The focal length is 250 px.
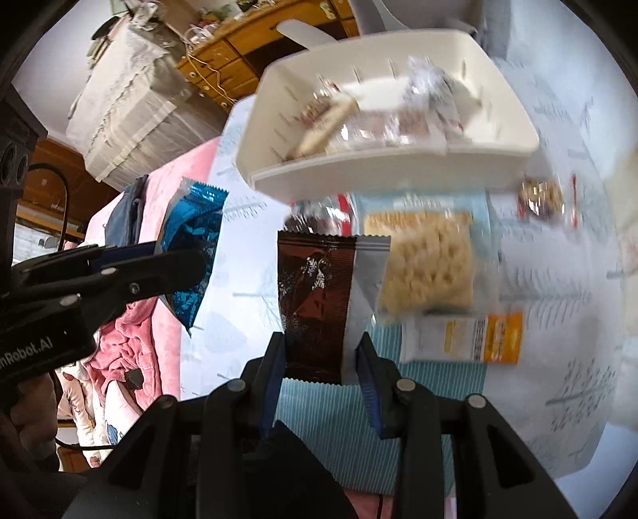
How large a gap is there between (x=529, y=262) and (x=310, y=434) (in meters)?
0.306

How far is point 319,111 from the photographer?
0.956 feet

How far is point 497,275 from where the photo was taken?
0.645 ft

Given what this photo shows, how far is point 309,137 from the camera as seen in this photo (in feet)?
0.939

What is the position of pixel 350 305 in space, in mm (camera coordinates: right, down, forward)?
(13, 14, 108)

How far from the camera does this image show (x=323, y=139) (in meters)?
0.268

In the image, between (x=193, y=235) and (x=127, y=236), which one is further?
(x=127, y=236)

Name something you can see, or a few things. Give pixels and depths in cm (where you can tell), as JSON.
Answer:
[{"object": "teal striped mat", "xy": [339, 430], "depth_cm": 22.8}, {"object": "brown-and-silver snack packet", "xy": [319, 291], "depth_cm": 10.8}, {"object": "small wrapped candy", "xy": [538, 196]}, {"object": "puffed rice cake pack", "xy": [426, 267], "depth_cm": 17.7}]

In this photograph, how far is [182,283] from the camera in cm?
9.7

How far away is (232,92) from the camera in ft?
3.208

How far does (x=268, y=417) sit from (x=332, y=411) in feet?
0.635

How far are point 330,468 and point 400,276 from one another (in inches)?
9.24

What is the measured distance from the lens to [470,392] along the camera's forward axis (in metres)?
0.186

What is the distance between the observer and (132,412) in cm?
58.3

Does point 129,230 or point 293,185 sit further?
point 129,230

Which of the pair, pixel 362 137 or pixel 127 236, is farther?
pixel 127 236

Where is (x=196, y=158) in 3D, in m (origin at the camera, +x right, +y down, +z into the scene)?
(-0.402, -0.376, 0.655)

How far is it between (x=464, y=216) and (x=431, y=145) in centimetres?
7.7
